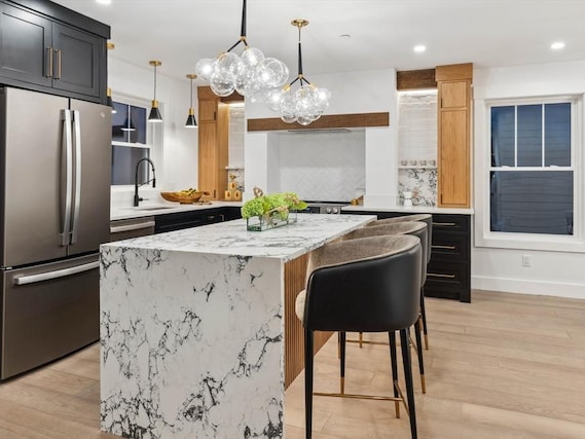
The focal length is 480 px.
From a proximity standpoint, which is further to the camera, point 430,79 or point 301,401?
point 430,79

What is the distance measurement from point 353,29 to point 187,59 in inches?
72.4

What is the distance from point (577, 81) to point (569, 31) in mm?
1143

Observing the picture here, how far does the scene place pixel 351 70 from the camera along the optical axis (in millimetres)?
5412

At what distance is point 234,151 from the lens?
6.33 m

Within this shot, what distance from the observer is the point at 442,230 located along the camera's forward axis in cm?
489

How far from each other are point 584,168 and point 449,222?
157cm

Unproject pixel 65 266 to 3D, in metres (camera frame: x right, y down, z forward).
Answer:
(-1.51, 0.31, 3.15)

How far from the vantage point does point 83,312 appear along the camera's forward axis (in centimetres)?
336

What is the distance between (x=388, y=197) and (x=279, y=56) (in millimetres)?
1929

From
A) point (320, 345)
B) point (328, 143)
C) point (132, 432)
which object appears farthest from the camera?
point (328, 143)

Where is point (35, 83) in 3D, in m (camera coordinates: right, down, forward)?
(-1.66, -0.88, 3.05)

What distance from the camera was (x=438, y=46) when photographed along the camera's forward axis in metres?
4.48

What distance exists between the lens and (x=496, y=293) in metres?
5.23

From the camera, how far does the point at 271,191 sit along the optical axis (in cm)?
601

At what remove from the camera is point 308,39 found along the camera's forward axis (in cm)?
424

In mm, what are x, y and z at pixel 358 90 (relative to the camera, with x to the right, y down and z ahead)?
(742, -1453, 5450)

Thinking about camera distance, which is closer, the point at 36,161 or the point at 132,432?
the point at 132,432

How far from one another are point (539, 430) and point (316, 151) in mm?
4251

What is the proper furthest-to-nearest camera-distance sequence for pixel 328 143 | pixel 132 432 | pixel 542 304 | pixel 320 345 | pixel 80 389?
pixel 328 143
pixel 542 304
pixel 320 345
pixel 80 389
pixel 132 432

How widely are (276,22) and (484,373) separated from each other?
9.60 ft

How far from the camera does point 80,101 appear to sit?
3271mm

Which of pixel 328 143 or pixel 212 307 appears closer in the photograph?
pixel 212 307
